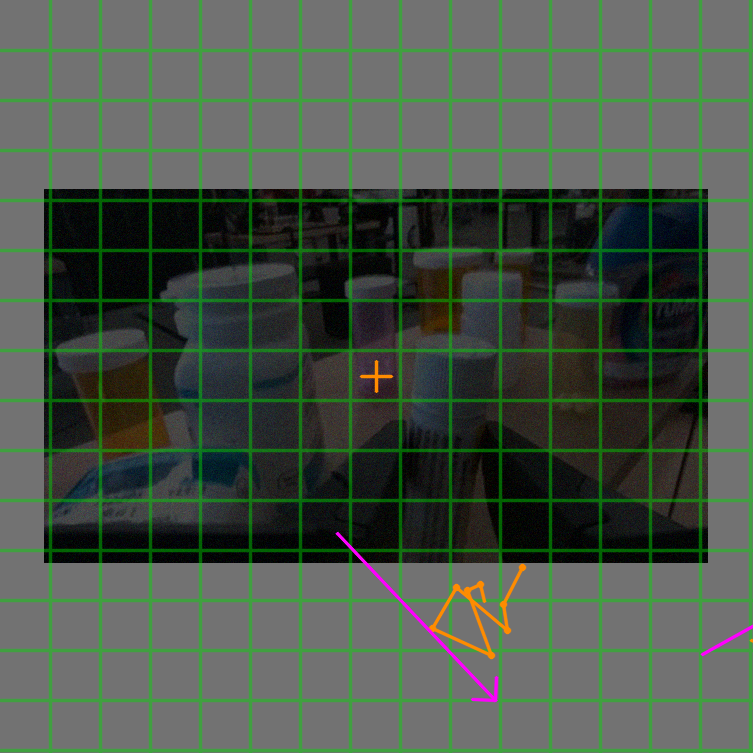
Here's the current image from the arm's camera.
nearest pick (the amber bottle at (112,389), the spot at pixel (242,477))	The spot at pixel (242,477)
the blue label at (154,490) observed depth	0.109 meters
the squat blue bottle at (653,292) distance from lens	0.196 meters
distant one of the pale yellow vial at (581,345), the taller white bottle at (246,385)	The pale yellow vial
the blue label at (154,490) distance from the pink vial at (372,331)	0.139 meters
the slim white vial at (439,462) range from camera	0.099 meters
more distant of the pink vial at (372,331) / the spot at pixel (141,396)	The pink vial at (372,331)
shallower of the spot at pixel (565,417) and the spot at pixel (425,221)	The spot at pixel (565,417)
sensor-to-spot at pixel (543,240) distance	5.158 meters
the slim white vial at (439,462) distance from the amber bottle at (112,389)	0.121 meters
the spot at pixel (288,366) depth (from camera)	0.137 meters
